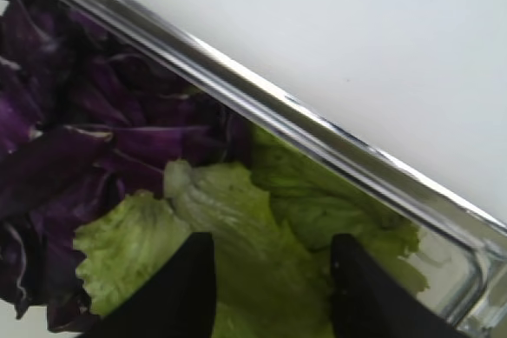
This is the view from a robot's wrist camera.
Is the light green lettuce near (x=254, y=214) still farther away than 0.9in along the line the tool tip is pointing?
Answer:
No.
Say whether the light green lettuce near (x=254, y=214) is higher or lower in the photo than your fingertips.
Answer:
Higher.
